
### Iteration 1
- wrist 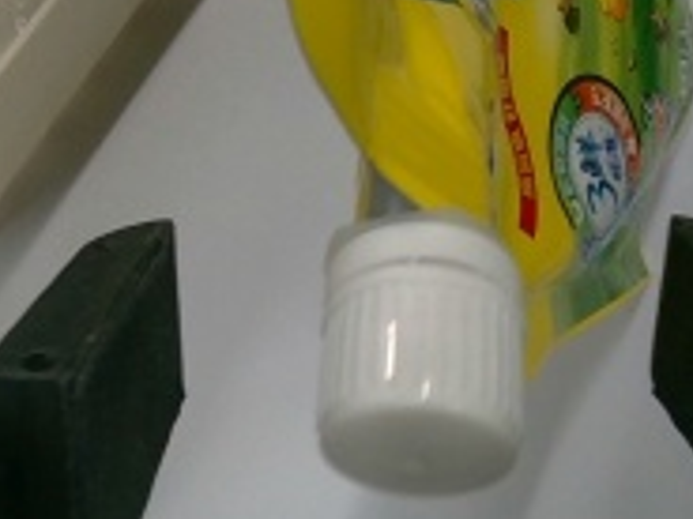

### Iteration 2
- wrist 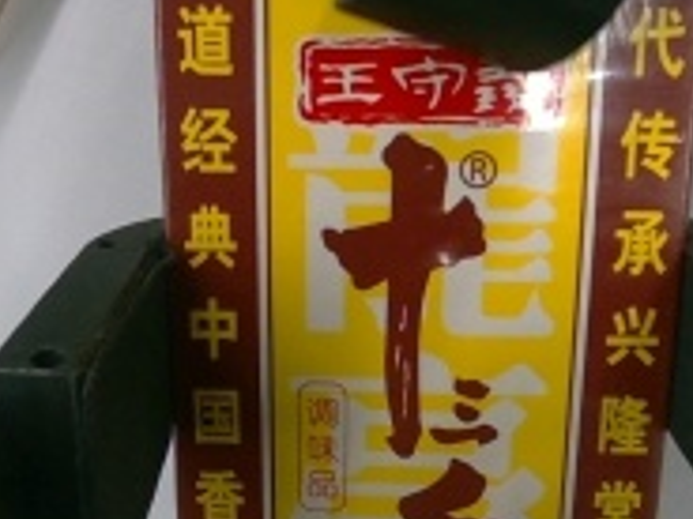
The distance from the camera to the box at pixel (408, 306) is 8.4 cm.
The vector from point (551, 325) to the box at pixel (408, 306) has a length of 1.5 cm.
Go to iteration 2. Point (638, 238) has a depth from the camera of 8.2 cm.
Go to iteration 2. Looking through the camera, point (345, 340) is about 8.5 cm away.
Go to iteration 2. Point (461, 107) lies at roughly 7.9 cm from the camera.
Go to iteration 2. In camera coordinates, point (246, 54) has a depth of 7.9 cm.
